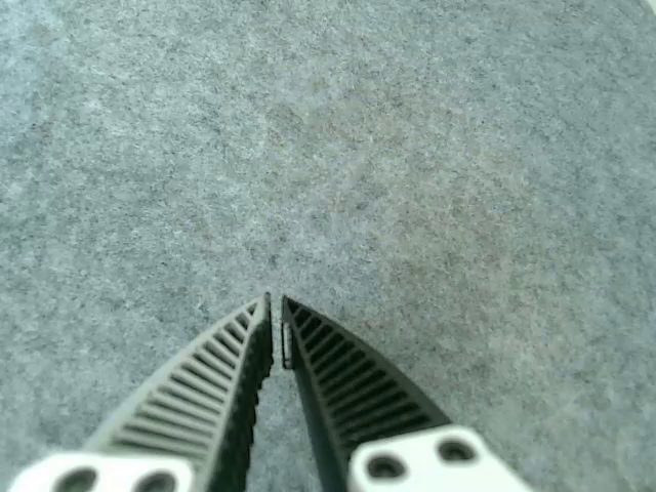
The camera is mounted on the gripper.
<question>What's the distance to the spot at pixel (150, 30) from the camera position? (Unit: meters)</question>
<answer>0.195 meters.</answer>
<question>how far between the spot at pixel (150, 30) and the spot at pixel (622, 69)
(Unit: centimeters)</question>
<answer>23.7 centimeters.</answer>
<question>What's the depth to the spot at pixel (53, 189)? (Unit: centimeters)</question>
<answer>16.9 centimeters.</answer>
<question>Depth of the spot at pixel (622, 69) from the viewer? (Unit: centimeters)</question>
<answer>24.5 centimeters.</answer>
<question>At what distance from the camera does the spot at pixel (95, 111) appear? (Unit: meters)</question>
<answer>0.180 meters.</answer>
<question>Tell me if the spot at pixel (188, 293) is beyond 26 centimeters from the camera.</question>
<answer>No.</answer>
